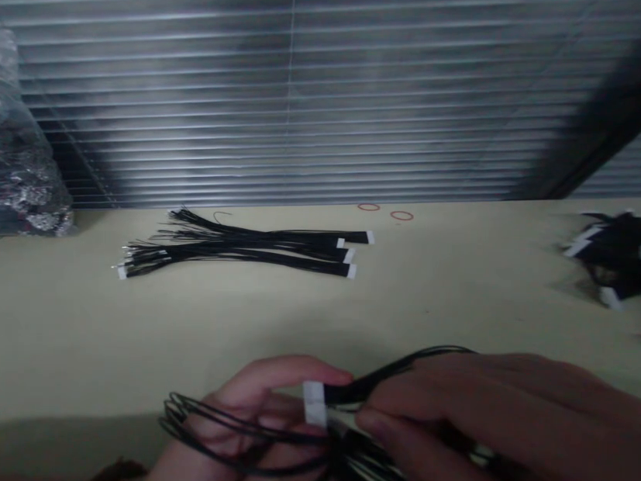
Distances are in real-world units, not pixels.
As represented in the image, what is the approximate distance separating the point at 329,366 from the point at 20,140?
0.490m

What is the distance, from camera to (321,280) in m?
0.310

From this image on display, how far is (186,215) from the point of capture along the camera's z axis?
0.398m

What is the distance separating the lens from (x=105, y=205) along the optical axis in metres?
0.385

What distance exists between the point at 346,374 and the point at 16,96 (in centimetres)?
51.9

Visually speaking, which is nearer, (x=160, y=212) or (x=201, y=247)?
(x=201, y=247)

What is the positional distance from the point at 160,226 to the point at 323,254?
0.276 metres

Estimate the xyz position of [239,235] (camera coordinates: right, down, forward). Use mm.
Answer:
(-125, -11, 369)

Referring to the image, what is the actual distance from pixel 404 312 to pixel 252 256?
19.3 centimetres

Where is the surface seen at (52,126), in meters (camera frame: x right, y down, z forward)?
(-0.423, -0.249, 0.297)

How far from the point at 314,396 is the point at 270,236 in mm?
293

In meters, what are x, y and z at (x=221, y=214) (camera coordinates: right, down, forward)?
(-0.177, -0.064, 0.416)

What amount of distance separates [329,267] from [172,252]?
0.220 meters

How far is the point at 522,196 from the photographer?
1.952 ft

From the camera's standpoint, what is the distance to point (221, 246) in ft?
1.114

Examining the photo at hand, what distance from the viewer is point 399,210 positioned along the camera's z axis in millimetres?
522

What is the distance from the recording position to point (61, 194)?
291 mm

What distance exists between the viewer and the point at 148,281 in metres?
0.260

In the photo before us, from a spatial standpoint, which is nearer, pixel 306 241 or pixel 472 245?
pixel 306 241

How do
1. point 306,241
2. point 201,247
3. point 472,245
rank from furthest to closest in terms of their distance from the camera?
point 472,245, point 306,241, point 201,247

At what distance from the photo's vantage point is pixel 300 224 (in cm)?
41.9

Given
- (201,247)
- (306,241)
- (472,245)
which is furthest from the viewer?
(472,245)
